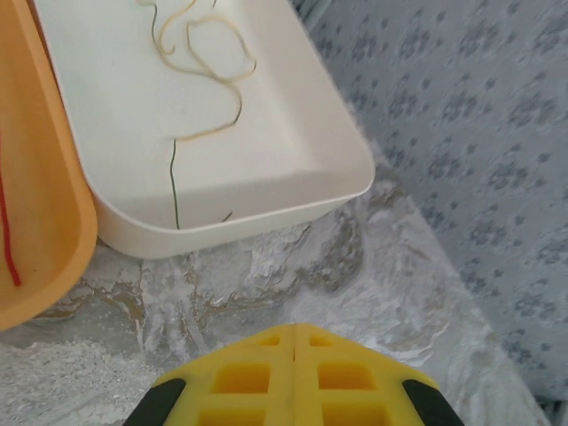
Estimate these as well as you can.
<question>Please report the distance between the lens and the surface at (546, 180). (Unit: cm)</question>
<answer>Somewhere near 43.2 centimeters.</answer>
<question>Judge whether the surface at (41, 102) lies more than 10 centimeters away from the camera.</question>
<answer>Yes.</answer>
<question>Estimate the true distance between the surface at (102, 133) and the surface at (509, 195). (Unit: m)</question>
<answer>~0.490 meters</answer>
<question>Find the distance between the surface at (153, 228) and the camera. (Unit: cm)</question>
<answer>It's about 19.8 centimeters away.</answer>
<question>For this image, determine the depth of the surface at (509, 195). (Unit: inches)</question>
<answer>I'd estimate 18.4 inches.</answer>
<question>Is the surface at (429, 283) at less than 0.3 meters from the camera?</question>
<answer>No.</answer>
